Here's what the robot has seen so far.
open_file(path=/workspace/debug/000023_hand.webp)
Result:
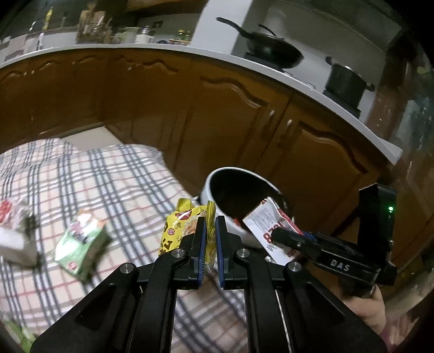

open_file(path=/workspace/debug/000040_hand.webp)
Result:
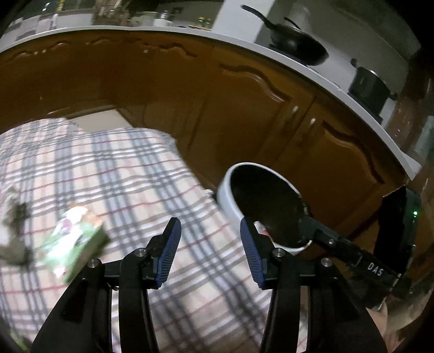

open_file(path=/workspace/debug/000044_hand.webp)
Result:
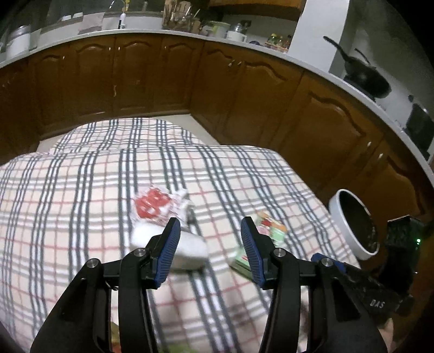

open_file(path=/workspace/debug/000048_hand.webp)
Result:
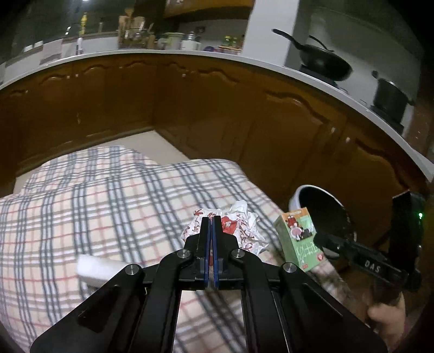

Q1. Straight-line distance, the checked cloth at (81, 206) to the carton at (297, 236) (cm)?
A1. Approximately 34.6 cm.

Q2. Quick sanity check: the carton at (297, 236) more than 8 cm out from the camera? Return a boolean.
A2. True

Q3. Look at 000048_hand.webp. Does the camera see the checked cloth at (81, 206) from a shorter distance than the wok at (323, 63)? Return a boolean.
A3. True

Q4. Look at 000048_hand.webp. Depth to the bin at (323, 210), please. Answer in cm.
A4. Approximately 39.2 cm.

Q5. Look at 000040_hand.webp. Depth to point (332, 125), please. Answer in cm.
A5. Approximately 41.2 cm.

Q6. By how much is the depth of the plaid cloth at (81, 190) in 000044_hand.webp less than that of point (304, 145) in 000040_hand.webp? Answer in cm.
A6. 29.3 cm.

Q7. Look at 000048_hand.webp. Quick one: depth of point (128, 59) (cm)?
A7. Approximately 91.2 cm.

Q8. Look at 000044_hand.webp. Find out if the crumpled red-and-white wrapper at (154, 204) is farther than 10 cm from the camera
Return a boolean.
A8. True

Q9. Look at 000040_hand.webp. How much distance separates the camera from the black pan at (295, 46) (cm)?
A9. Approximately 50.8 cm.

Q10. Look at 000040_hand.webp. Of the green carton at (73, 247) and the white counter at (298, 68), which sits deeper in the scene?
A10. The white counter.

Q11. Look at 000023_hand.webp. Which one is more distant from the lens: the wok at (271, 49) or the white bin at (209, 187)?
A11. The wok.

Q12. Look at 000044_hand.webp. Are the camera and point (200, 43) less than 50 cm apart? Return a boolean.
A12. False

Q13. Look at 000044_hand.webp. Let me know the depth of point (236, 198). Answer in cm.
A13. Approximately 27.8 cm.

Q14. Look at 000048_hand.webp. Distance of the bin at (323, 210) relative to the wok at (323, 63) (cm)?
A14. Approximately 70.8 cm.

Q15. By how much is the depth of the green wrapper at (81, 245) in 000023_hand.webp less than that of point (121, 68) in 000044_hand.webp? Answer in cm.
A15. 73.2 cm.

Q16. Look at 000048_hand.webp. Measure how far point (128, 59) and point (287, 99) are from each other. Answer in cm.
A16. Approximately 114.2 cm.

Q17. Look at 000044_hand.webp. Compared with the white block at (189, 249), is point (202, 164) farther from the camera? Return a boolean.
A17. True

